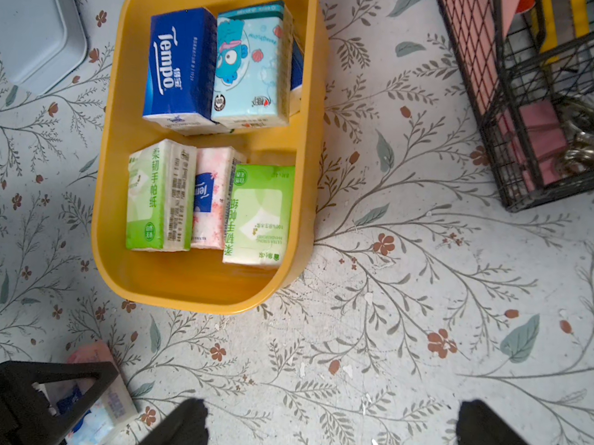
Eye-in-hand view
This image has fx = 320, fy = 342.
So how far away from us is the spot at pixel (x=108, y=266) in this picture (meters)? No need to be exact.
0.25
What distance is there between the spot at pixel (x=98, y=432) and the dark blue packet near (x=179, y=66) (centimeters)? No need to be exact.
28
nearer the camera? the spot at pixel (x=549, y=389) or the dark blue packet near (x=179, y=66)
spot at pixel (x=549, y=389)
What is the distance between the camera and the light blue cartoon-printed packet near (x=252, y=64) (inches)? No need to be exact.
9
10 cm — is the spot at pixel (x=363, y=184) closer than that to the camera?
No
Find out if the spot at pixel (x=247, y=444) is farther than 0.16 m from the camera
Yes
